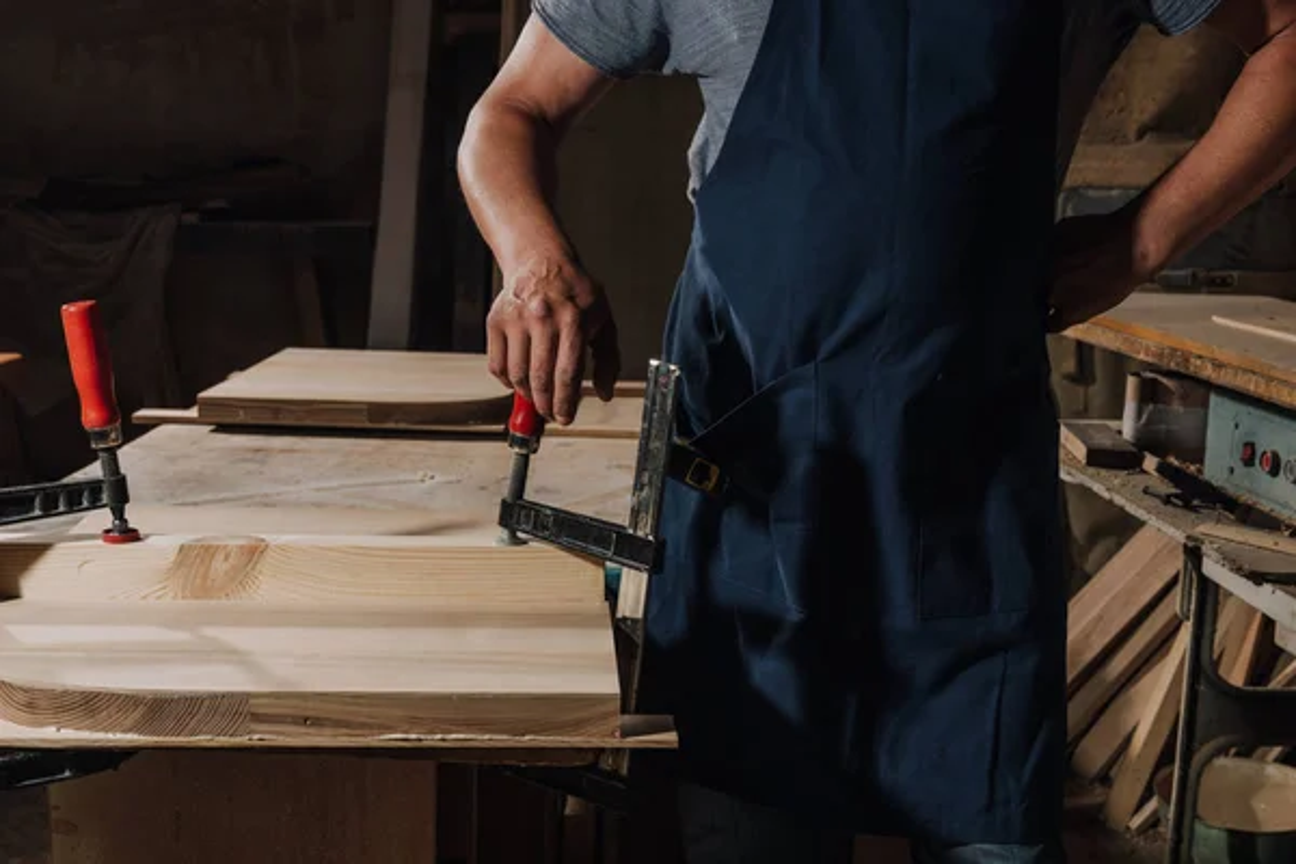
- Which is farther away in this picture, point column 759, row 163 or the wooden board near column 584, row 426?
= wooden board near column 584, row 426
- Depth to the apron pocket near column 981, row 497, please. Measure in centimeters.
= 187.4
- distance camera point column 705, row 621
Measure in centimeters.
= 193.6
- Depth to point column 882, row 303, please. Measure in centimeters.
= 184.1
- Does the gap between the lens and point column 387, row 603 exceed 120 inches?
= no
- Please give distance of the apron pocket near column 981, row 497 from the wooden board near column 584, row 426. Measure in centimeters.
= 87.5
